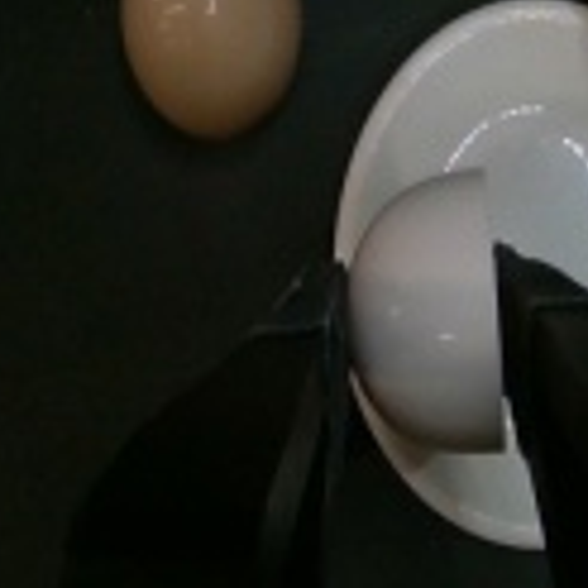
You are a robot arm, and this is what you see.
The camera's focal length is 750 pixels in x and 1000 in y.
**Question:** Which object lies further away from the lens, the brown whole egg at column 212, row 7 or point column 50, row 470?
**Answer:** point column 50, row 470

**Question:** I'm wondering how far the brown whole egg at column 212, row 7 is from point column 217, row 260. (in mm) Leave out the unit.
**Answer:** 58

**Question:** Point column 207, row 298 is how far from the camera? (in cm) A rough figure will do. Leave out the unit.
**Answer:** 23

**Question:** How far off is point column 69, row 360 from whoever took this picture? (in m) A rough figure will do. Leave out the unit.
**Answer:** 0.23

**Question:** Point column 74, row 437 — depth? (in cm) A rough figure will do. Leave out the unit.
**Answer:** 23

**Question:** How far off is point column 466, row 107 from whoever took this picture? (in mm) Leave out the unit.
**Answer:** 211

